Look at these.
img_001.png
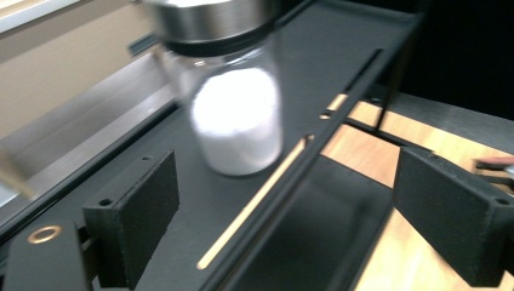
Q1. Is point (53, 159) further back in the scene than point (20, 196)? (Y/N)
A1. Y.

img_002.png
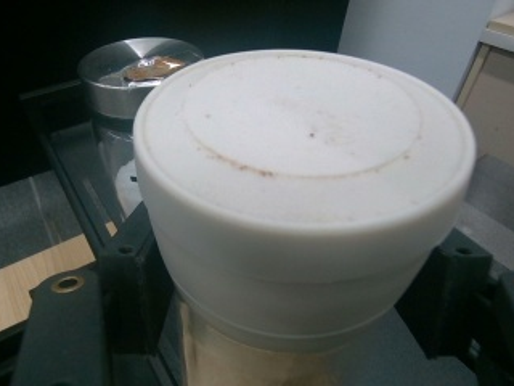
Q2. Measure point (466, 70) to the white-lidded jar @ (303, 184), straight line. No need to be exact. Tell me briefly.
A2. 1.5 metres

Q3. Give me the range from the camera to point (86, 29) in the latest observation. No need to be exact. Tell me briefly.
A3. Somewhere near 1.0 metres.

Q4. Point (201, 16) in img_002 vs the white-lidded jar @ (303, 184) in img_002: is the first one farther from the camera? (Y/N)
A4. Y.

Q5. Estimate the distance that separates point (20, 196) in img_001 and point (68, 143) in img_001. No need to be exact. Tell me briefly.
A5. Best guess: 0.4 metres.

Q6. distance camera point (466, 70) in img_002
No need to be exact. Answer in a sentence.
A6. The depth is 1.3 metres.

